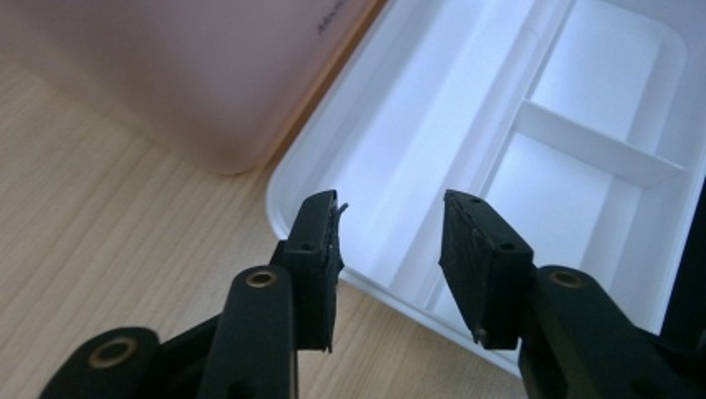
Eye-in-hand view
From the viewpoint of this shot, is the pink box at [190, 75] under 8 cm away?
No.
Of the spot at [223, 278] and the spot at [190, 72], which has the smaller depth?
The spot at [190, 72].
which one is more distant the spot at [601, 371] or the spot at [247, 20]
The spot at [247, 20].
What's the range from the camera to the spot at [243, 182] (cm)?
~18.4 cm.
How far is the spot at [601, 371] located from the pink box at [190, 75] (cm)?
~12.9 cm.
